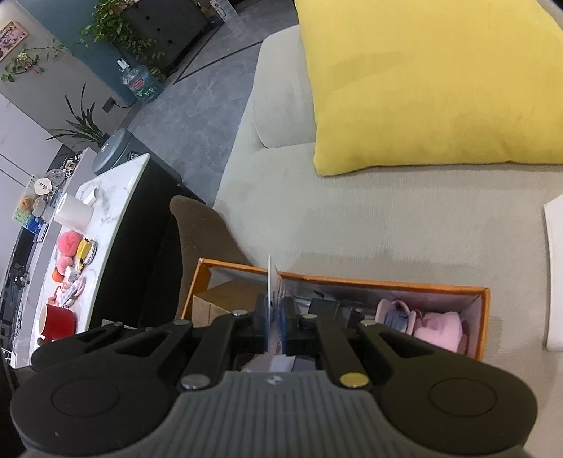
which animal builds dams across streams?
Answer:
The beaver
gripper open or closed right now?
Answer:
The gripper looks closed, with its fingertips together.
does the spot at x=357, y=333 sit further than 4.8 cm away from the lens
Yes or no?
Answer:
Yes.
please estimate depth for the spot at x=247, y=195
Measure in cm. No need to be exact.
Answer:
44 cm.
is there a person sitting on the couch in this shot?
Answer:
No, nobody is on the couch.
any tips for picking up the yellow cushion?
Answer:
Pinch an edge or corner, it's soft
How big is the depth gap between the white marble table at pixel x=114, y=198 and the spot at x=425, y=400? Measure in cm. No need to be exact.
Answer:
65 cm.
